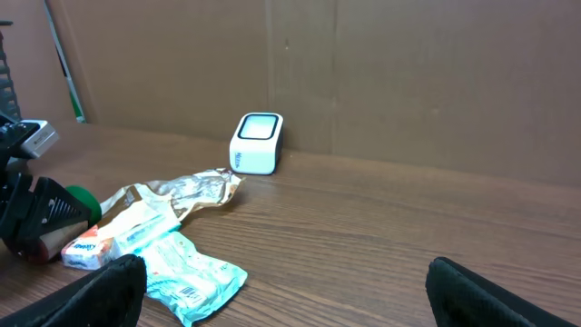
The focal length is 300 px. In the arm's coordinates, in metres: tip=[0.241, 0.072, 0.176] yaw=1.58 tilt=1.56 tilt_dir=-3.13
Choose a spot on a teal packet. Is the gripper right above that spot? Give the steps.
Teal packet: pixel (194, 281)
Where the gripper would land: below the picture
Offset right in the picture ≈ -0.098 m
Offset up in the picture ≈ 0.144 m
Picture right, in the arm's axes = (cos(yaw), sin(yaw)) = (cos(1.58), sin(1.58)) = (-0.009, 1.000)
Picture up, in the arm's axes = (-sin(yaw), cos(yaw)) = (-1.000, -0.009)
Move = offset right × picture right + offset up × picture up = -0.098 × (-0.009, 1.000) + 0.144 × (-1.000, -0.009) = (-0.143, -0.099) m
Target = tip + move = (0.241, 0.072) + (-0.143, -0.099) = (0.098, -0.027) m
Length of the move = √((-0.143)² + (-0.099)²) = 0.174 m
Lined up (within 0.02 m)? 0.174 ≥ 0.02, so no
